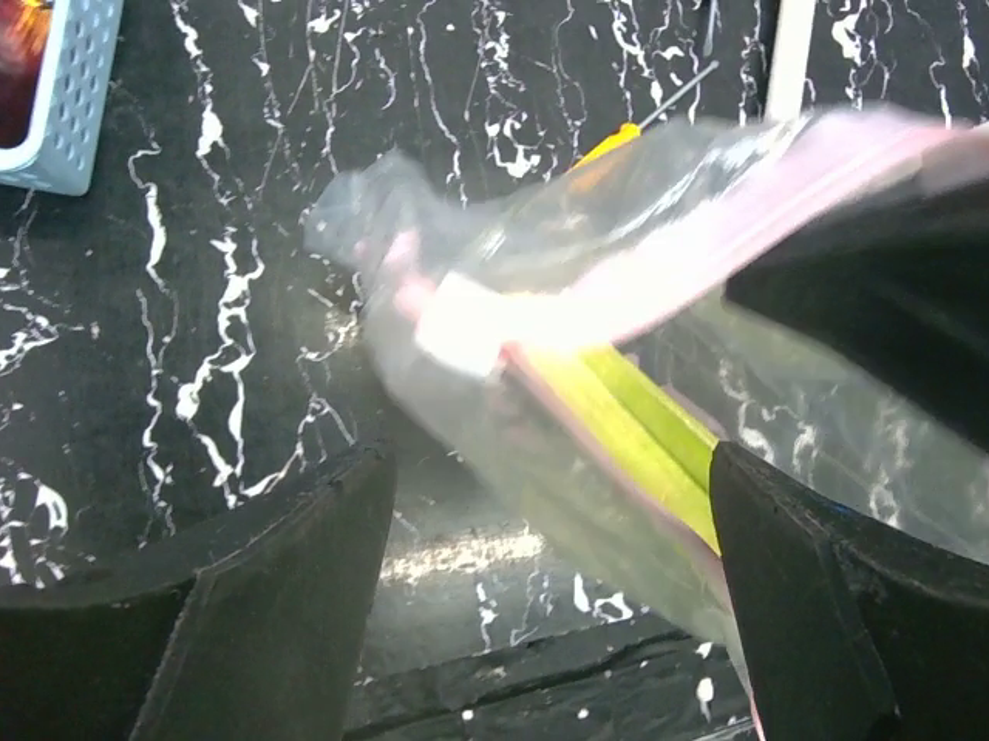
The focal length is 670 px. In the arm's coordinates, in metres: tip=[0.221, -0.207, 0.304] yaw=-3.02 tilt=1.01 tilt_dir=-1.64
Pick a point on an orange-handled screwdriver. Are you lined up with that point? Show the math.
Orange-handled screwdriver: at (632, 130)
Going straight down, the gripper lands at: (423, 448)
Offset right in the image ≈ 0.142 m
Offset up in the image ≈ 0.227 m
Image right, in the arm's axes = (cos(yaw), sin(yaw)) = (cos(-3.02), sin(-3.02)) = (-0.993, -0.121)
Image up, in the arm's axes = (-sin(yaw), cos(yaw)) = (0.121, -0.993)
Move = offset right × image right + offset up × image up = 0.142 × (-0.993, -0.121) + 0.227 × (0.121, -0.993) = (-0.114, -0.243) m
New position = tip + move = (0.221, -0.207) + (-0.114, -0.243) = (0.107, -0.450) m
Distance to move = √((-0.114)² + (-0.243)²) = 0.268 m
Lined up (within 0.02 m)? 0.268 ≥ 0.02, so no
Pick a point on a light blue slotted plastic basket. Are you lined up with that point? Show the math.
Light blue slotted plastic basket: at (45, 162)
Going straight down, the gripper lands at: (423, 448)
Offset right in the image ≈ -0.190 m
Offset up in the image ≈ 0.136 m
Image right, in the arm's axes = (cos(yaw), sin(yaw)) = (cos(-3.02), sin(-3.02)) = (-0.993, -0.121)
Image up, in the arm's axes = (-sin(yaw), cos(yaw)) = (0.121, -0.993)
Move = offset right × image right + offset up × image up = -0.190 × (-0.993, -0.121) + 0.136 × (0.121, -0.993) = (0.205, -0.112) m
New position = tip + move = (0.221, -0.207) + (0.205, -0.112) = (0.426, -0.319) m
Distance to move = √(0.205² + (-0.112)²) = 0.234 m
Lined up (within 0.02 m)? 0.234 ≥ 0.02, so no
